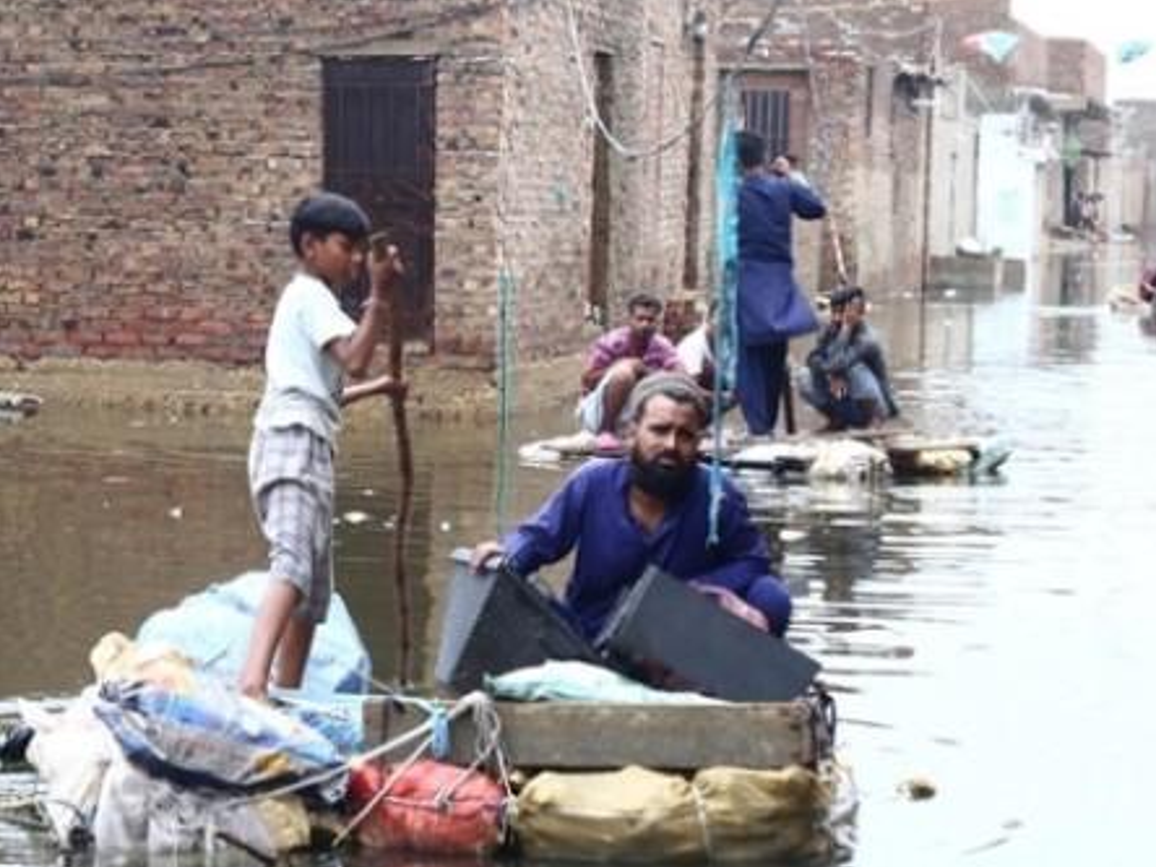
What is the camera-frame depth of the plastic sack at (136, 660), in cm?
849.2
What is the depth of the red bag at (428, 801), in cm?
793.8
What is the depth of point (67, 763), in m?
7.98
